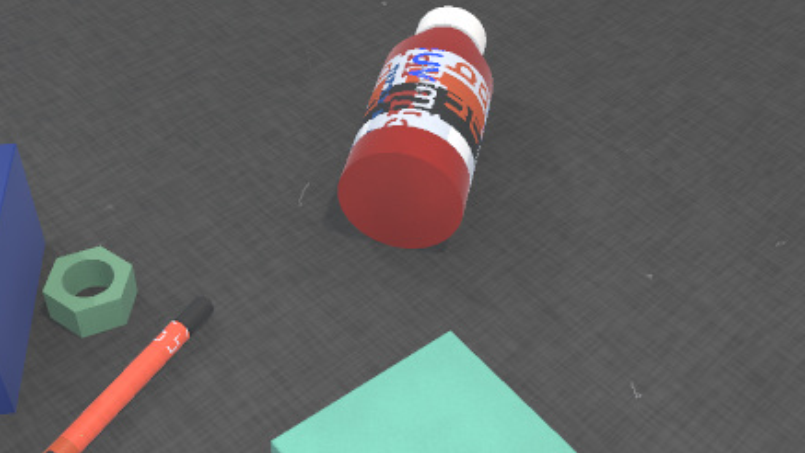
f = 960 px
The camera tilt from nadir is 45°.
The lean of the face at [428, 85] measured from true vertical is 88°.
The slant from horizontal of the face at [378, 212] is 90°.
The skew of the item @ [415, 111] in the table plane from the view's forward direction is 8°.
